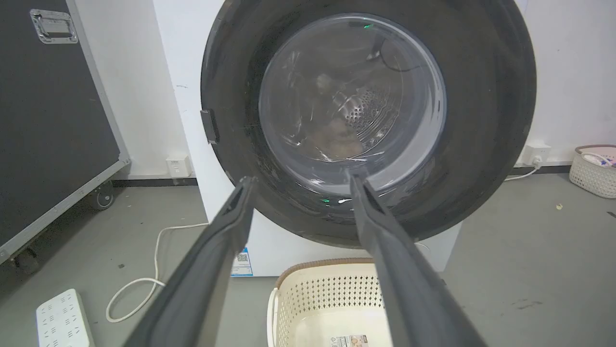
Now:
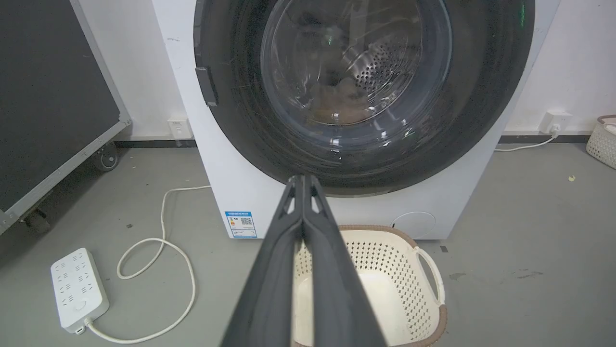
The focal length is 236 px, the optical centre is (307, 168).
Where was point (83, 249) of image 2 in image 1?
[73, 291]
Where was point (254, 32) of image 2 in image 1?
[253, 80]
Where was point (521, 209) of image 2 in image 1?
[515, 239]
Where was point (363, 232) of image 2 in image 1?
[364, 265]
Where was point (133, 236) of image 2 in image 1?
[124, 276]
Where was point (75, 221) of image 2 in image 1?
[65, 261]
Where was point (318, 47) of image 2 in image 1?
[310, 92]
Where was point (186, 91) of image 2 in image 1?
[190, 132]
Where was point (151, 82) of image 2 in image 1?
[153, 123]
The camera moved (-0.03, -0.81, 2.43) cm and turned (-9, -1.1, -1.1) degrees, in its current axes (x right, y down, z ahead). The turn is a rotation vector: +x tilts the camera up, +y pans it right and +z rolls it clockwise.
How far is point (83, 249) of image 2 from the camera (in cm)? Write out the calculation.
Match in image 1: (73, 291)
Lens distortion: too large to triangulate
Depth by eye ≈ 67.1 cm
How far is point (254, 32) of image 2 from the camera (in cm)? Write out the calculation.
Match in image 1: (253, 80)
Lens distortion: small
Corrected for the turn = (253, 80) rotated by (9, 1.1, 1.1) degrees = (256, 34)
Parallax in x = 256 − 254 = 2 px, too small to triangulate
Depth by eye ≈ 36.2 cm
